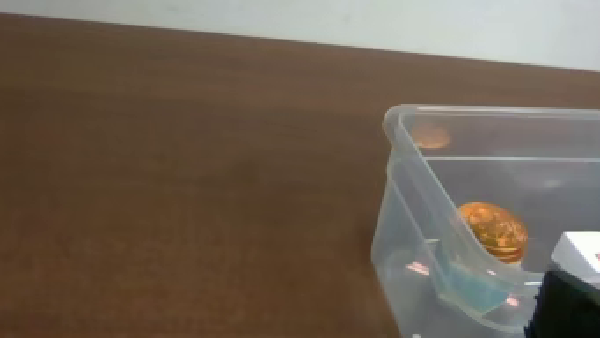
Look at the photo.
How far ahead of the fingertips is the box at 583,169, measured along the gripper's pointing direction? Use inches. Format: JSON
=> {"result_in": 9.5}
